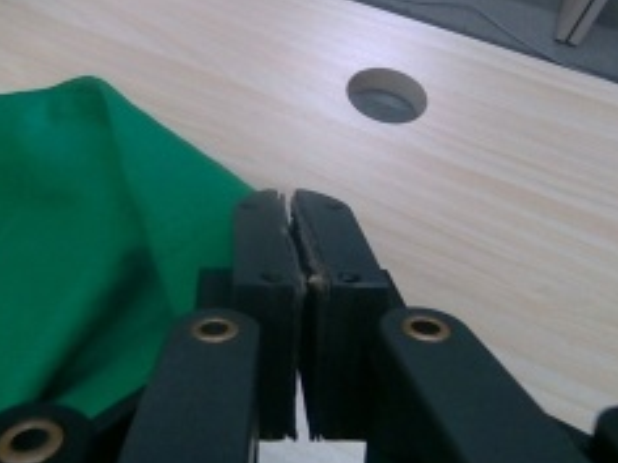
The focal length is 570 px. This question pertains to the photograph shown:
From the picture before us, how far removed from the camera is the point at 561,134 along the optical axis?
0.360 m

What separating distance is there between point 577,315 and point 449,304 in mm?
61

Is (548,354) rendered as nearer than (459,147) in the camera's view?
Yes

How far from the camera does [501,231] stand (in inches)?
12.30

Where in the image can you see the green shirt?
[74,210]

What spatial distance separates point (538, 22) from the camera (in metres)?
1.638

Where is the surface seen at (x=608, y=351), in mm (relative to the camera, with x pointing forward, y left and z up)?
(282, -135, -54)

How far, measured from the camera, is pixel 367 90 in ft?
1.218

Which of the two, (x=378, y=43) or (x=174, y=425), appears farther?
(x=378, y=43)

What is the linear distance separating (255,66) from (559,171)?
0.189 meters

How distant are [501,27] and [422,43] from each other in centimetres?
135.6

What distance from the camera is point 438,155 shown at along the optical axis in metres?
0.337

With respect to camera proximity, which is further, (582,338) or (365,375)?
(582,338)

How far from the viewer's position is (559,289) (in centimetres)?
29.7

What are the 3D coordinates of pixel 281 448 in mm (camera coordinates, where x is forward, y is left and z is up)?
(233, 12, -87)

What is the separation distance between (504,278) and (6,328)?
228 mm

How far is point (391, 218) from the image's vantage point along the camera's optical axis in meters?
0.306

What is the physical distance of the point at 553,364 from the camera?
274 mm
